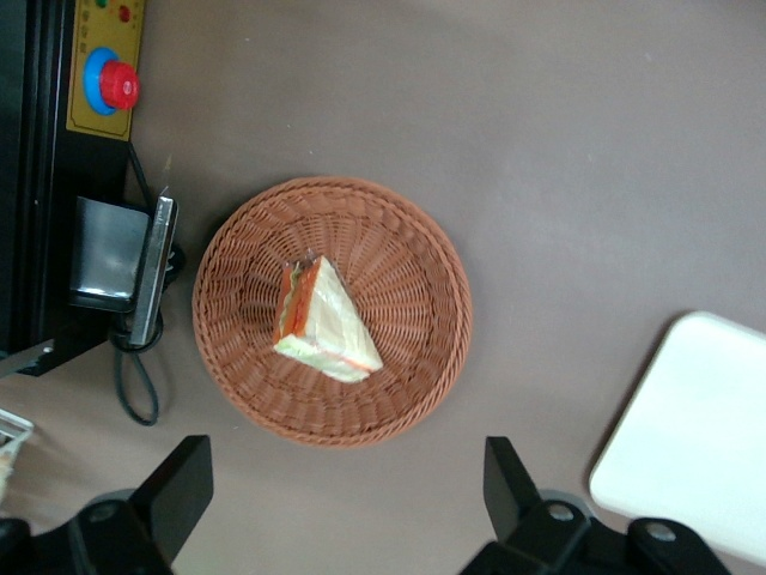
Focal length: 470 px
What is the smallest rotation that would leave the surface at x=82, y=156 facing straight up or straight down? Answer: 88 degrees.
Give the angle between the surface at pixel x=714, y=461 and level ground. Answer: 1 degree.
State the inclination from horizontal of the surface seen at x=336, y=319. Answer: 70 degrees.
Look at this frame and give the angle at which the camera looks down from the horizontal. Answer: 78 degrees.
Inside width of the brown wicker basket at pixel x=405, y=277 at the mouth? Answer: 10.8 inches.
